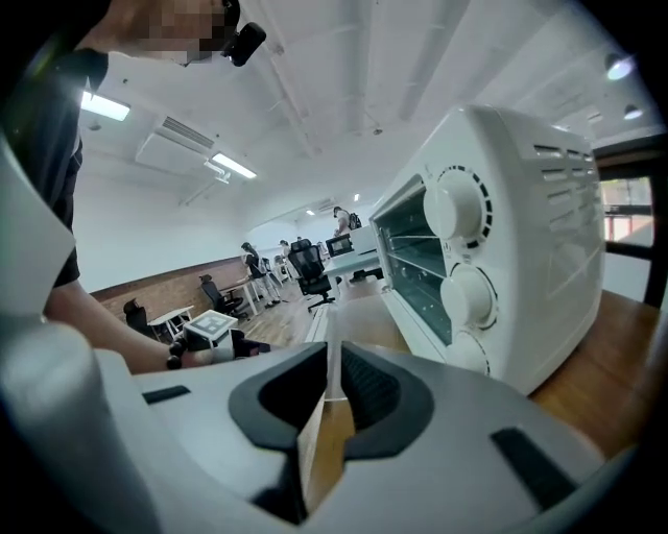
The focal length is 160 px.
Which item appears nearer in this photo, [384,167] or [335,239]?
[335,239]

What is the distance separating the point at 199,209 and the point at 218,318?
13.662 ft

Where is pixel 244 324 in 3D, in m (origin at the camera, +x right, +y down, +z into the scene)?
(-1.631, 1.102, 2.534)

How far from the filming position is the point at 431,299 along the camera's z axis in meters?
0.33

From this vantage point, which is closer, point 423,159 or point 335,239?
point 423,159

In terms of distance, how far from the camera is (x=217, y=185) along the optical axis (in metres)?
3.01

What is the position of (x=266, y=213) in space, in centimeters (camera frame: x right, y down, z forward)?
(-186.7, -140.8, 402.5)

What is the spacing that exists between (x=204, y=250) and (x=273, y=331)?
8.175 feet

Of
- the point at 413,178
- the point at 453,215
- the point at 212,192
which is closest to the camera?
the point at 453,215

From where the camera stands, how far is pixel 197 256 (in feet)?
8.81

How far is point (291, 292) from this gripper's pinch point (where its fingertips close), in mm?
3927

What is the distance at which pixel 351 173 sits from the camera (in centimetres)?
366.9

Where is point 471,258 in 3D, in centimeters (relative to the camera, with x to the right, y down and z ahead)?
(9.1, -0.4, 8.6)

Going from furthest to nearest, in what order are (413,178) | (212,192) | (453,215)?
1. (212,192)
2. (413,178)
3. (453,215)

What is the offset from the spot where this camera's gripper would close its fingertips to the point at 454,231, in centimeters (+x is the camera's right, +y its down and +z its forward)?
(7.9, -7.3, -2.7)

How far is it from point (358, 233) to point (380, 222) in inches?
42.85

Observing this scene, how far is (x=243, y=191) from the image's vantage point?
151.97 inches

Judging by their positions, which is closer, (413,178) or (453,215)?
(453,215)

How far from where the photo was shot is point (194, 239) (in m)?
2.67

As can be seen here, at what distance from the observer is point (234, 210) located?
4017mm

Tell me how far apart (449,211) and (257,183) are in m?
4.82

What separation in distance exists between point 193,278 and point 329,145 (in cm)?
435.8

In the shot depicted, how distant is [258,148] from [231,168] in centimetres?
83.5

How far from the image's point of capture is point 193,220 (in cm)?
268.4

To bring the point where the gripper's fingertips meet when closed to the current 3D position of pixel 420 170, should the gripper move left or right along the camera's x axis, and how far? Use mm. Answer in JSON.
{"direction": "right", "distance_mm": 78}

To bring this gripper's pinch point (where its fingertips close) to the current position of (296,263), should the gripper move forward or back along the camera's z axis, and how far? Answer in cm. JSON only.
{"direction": "forward", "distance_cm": 218.5}

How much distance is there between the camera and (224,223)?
360.9cm
